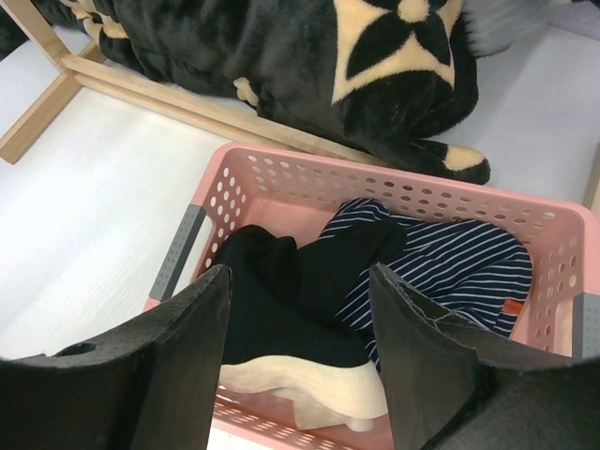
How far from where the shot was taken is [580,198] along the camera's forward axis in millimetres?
372

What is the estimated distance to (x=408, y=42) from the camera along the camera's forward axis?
0.914ft

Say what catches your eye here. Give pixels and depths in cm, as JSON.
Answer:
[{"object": "pink basket", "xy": [413, 182], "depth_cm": 31.3}, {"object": "black underwear", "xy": [273, 320], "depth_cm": 27.0}, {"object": "navy striped underwear", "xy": [460, 267], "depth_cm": 32.0}]

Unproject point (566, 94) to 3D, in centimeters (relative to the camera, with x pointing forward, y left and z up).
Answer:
(42.1, -28.1, 13.8)

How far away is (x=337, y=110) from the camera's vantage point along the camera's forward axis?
31.3cm

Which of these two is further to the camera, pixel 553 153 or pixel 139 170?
pixel 139 170

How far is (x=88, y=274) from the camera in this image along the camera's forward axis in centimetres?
40.4

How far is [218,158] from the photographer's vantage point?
1.119 feet

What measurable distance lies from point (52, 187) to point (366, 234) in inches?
14.48

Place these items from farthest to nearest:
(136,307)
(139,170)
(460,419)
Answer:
(139,170), (136,307), (460,419)

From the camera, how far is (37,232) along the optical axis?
43.3 cm

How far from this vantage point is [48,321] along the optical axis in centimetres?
38.8

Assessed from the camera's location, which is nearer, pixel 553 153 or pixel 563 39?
pixel 553 153

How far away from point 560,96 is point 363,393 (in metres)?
0.375

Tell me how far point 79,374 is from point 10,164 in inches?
21.25

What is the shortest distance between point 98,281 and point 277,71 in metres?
0.264

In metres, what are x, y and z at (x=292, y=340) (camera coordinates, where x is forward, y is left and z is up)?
(0.267, 0.005, -0.076)

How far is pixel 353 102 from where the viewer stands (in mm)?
299
